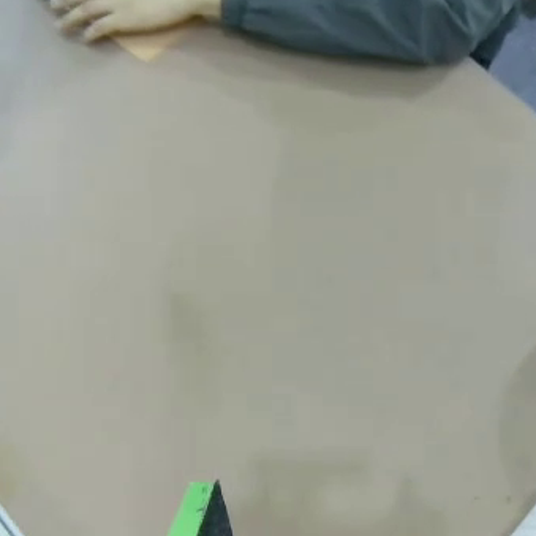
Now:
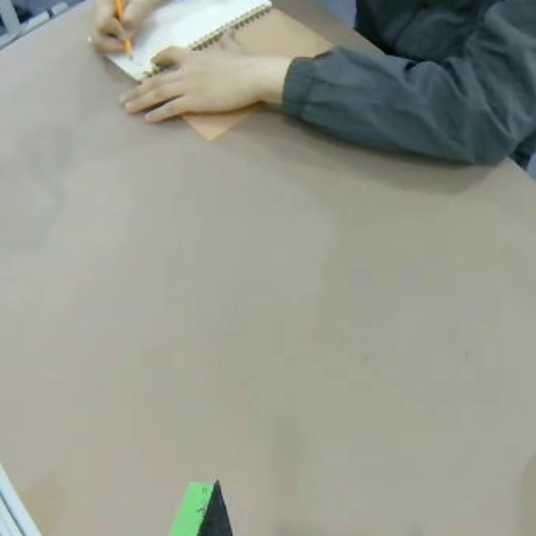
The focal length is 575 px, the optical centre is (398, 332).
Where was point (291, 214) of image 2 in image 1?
[236, 130]
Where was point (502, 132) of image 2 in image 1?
[460, 27]
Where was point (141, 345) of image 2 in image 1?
[84, 286]
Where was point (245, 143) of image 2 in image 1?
[184, 60]
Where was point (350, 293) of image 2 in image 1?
[304, 210]
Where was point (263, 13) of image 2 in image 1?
out of view
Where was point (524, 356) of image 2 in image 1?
[496, 268]
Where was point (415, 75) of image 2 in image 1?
out of view
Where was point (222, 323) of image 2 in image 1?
[168, 254]
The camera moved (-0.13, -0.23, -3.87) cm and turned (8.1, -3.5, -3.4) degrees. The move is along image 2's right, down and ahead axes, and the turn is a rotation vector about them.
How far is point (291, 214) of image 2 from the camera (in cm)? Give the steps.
Same point in image 1: (236, 130)
Lens distortion: too large to triangulate
Depth by eye ≈ 54.1 cm
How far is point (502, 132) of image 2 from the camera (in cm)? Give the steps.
Same point in image 1: (460, 27)
Lens distortion: too large to triangulate
Depth by eye ≈ 52.9 cm
